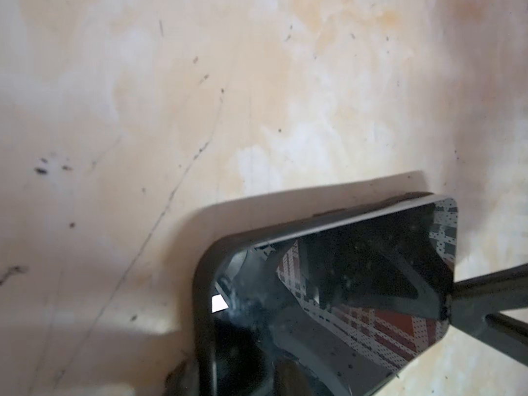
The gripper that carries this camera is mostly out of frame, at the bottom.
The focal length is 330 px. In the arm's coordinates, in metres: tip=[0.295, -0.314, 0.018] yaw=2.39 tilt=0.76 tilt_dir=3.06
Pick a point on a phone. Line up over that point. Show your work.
Phone: at (345, 303)
Where the gripper would land: (234, 383)
Offset right in the picture ~ 0.046 m
Offset up in the picture ~ 0.013 m
Picture right, in the arm's axes = (cos(yaw), sin(yaw)) = (cos(2.39), sin(2.39)) = (-0.731, 0.683)
Picture up, in the arm's axes = (-sin(yaw), cos(yaw)) = (-0.683, -0.731)
Move = offset right * picture right + offset up * picture up = 0.046 * (-0.731, 0.683) + 0.013 * (-0.683, -0.731) = (-0.043, 0.022) m
Goal = tip + move = (0.295, -0.314) + (-0.043, 0.022) = (0.252, -0.292) m
Distance to move = sqrt((-0.043)**2 + 0.022**2) = 0.048 m
Lined up to begin with (within 0.02 m)? 0.048 >= 0.02, so no
